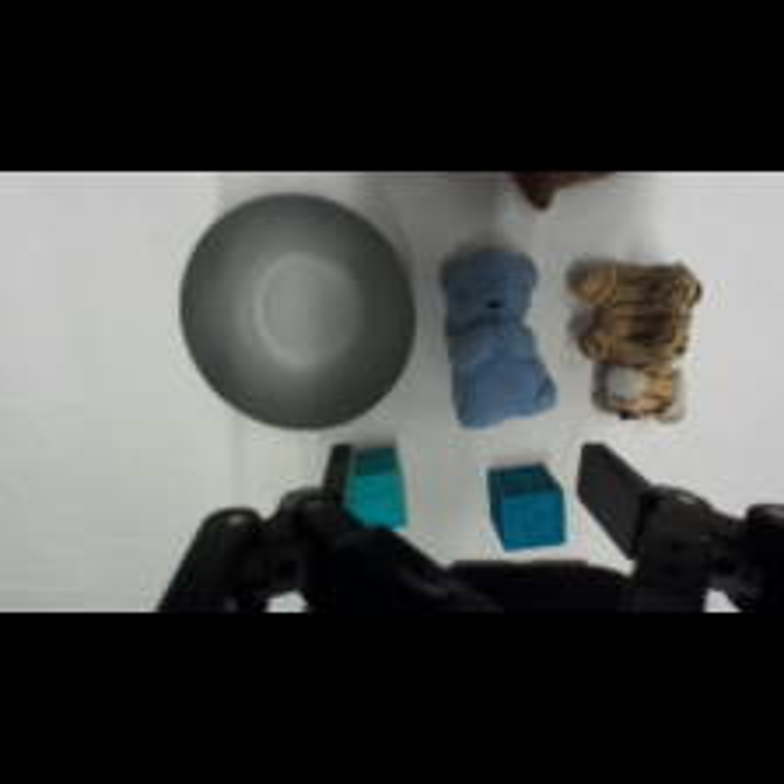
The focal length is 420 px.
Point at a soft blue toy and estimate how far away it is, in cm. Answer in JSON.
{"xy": [495, 337], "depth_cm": 31.0}
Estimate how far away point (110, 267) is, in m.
0.356
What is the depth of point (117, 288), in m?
0.360
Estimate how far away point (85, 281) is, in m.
0.359
